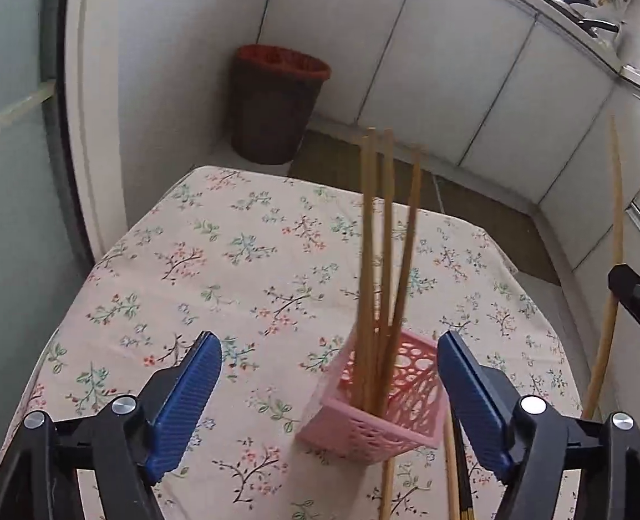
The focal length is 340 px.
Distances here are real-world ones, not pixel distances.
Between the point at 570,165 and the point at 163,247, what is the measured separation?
134.0cm

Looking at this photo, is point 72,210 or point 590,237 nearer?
point 72,210

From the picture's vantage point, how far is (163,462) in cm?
6.5

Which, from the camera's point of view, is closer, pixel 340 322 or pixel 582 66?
pixel 340 322

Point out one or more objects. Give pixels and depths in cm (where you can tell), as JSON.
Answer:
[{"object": "brown waste bin", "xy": [275, 108], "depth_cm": 82.2}, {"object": "pink perforated basket", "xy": [386, 419]}]

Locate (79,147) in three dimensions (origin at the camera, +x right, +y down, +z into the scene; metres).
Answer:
(-0.207, -0.094, 0.229)

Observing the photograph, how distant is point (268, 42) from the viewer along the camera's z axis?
93.0 centimetres

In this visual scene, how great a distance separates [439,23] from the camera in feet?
2.64

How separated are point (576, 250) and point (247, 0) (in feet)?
4.15

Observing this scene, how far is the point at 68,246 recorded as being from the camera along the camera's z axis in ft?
0.92

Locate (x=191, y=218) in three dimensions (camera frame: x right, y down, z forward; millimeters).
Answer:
(-150, -47, 378)

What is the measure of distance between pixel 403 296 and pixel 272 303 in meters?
0.16

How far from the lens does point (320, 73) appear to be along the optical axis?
2.529 ft

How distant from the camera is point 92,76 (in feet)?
0.68

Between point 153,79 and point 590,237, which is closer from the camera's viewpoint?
point 153,79

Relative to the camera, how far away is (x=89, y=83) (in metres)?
0.21

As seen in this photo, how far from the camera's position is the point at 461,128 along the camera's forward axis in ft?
3.41

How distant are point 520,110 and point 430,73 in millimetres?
346
